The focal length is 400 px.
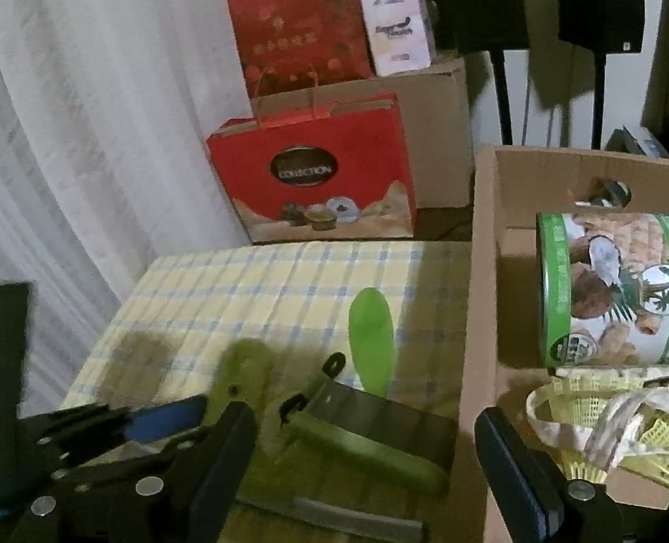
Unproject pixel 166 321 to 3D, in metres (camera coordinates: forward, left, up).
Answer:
(0.385, 0.176, -0.049)

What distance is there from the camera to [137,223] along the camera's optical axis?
0.484 meters

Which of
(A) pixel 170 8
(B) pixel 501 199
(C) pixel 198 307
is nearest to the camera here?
(B) pixel 501 199

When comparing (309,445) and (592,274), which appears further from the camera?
(309,445)

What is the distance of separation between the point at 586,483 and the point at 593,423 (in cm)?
12.7

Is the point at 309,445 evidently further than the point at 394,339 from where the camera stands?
No

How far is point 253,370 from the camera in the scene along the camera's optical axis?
0.303 meters

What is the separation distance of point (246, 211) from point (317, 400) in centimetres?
53.5

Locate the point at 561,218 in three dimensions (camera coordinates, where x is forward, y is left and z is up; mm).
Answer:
(199, -129, 33)

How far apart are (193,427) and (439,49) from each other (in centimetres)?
77.0

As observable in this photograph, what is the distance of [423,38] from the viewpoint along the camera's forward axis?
0.562 metres

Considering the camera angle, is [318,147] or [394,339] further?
[318,147]

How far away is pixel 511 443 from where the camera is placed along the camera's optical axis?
0.276ft

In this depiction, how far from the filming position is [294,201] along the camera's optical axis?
0.680 metres

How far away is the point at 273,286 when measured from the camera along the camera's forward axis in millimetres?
378

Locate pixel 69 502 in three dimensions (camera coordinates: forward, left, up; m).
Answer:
(0.063, 0.061, -0.049)

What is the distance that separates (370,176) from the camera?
2.015 ft

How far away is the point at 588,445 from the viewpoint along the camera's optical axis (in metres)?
0.137

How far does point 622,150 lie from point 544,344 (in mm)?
937

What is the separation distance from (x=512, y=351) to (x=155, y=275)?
1.339 ft

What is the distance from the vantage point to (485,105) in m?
0.900

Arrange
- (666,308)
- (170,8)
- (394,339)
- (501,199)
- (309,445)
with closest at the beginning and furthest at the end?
(666,308)
(309,445)
(394,339)
(501,199)
(170,8)

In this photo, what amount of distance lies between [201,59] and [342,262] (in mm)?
473
